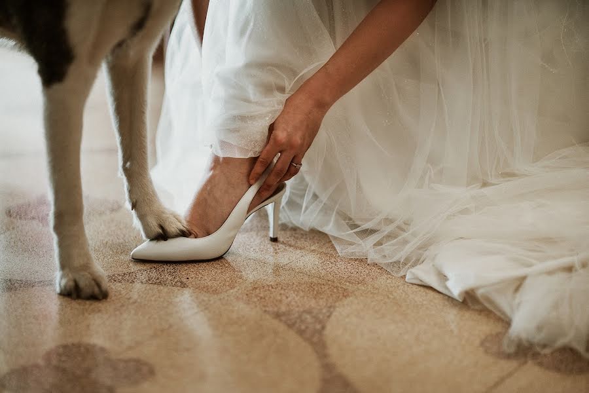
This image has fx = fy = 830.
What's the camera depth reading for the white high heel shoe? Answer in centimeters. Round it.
~113 centimeters
